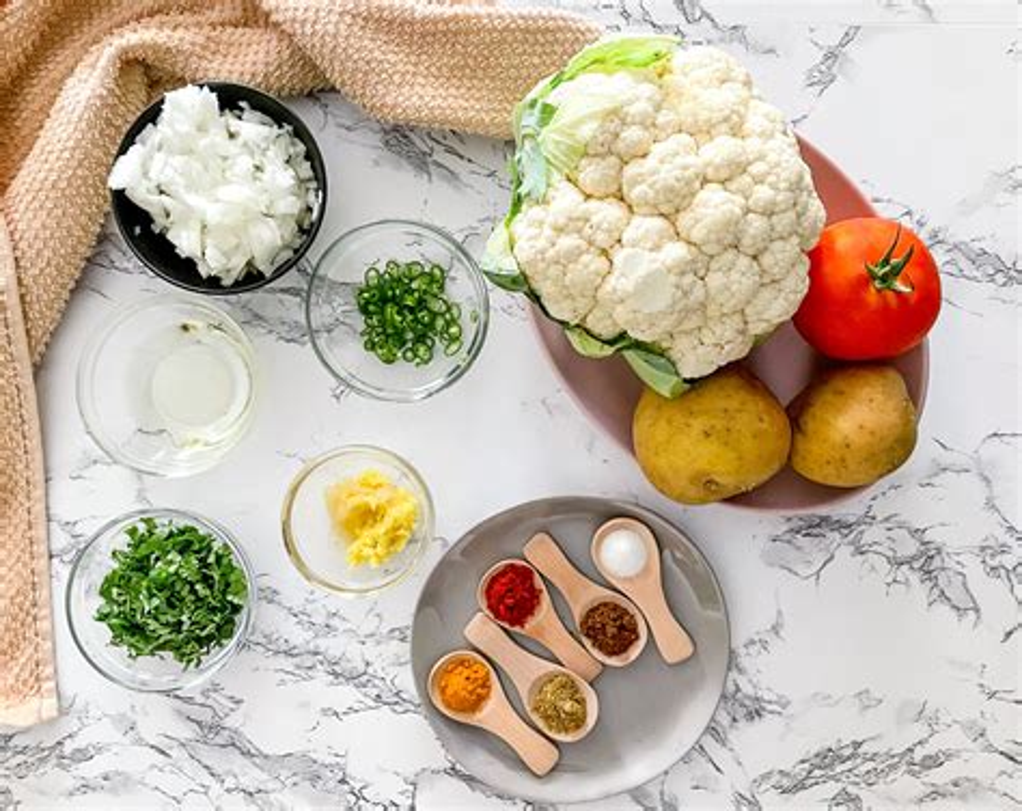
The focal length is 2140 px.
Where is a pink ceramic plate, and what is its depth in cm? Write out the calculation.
Location: (766, 363)
Opposite edges: (594, 419), (926, 346)
Size in the image = sqrt((926 - 594)**2 + (419 - 346)**2) = 340 px
Actual size ~ 19.2 cm
Depth = focal length * actual size / size in the image = 2140 * 19.2 / 340 = 120.8 cm
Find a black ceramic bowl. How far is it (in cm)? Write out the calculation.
Location: (164, 249)
Opposite edges: (152, 270), (289, 111)
Size in the image = sqrt((289 - 152)**2 + (270 - 111)**2) = 210 px
Actual size ~ 12.0 cm
Depth = focal length * actual size / size in the image = 2140 * 12.0 / 210 = 122.3 cm
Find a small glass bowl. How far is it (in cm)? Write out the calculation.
Location: (100, 635)
Opposite edges: (85, 546), (205, 678)
Size in the image = sqrt((205 - 85)**2 + (678 - 546)**2) = 178 px
Actual size ~ 10.4 cm
Depth = focal length * actual size / size in the image = 2140 * 10.4 / 178 = 125.0 cm
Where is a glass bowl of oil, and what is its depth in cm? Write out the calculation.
Location: (167, 385)
Opposite edges: (111, 456), (225, 313)
Size in the image = sqrt((225 - 111)**2 + (456 - 313)**2) = 183 px
Actual size ~ 10.7 cm
Depth = focal length * actual size / size in the image = 2140 * 10.7 / 183 = 125.1 cm
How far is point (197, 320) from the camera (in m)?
1.25
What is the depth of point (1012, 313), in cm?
125.7
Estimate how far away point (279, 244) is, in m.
1.21
